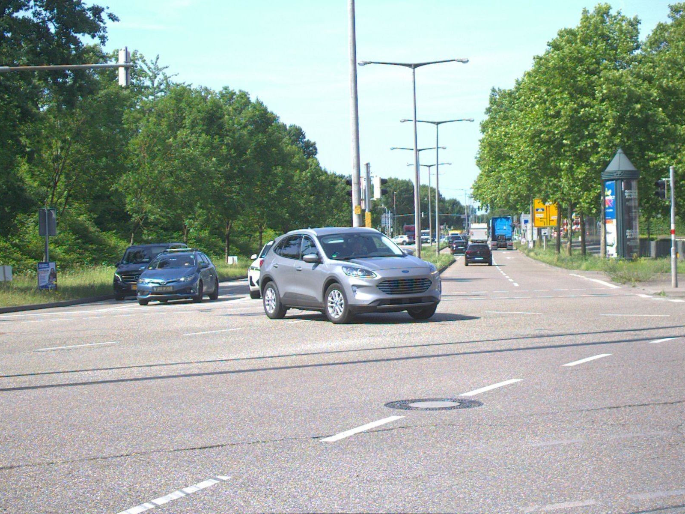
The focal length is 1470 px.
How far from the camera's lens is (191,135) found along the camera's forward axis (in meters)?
71.8

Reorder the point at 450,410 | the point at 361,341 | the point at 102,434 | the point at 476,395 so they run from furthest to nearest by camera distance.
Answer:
the point at 361,341 → the point at 476,395 → the point at 450,410 → the point at 102,434

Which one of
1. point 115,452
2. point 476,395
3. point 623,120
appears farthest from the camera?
point 623,120

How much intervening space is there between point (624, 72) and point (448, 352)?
174 feet

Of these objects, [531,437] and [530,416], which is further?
[530,416]

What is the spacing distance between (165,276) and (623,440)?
101ft

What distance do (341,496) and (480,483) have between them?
94cm

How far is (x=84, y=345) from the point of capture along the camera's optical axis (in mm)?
22219

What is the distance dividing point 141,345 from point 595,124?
174 feet

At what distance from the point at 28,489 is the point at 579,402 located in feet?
18.3

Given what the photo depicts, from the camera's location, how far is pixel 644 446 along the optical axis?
1045 cm

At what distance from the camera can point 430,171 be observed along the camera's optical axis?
70113 millimetres

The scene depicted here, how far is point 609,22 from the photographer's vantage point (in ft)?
242

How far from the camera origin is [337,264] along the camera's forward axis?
25.6m

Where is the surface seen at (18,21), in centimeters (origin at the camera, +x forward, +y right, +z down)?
(4554, -1005, -726)

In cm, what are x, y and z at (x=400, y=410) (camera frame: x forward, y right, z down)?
(1278, 51, 133)

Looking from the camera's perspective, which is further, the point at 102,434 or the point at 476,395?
the point at 476,395

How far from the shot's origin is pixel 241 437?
37.1 ft

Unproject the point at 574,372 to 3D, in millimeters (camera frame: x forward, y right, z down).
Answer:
(15598, 2469, 1225)

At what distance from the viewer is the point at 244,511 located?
329 inches

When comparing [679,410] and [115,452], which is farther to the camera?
[679,410]

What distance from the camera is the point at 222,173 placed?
73515 millimetres

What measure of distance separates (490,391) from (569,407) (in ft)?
5.00
